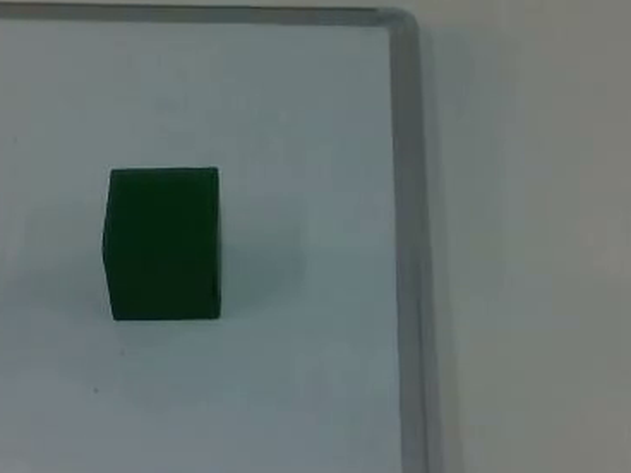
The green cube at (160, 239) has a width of 4.9 centimeters.
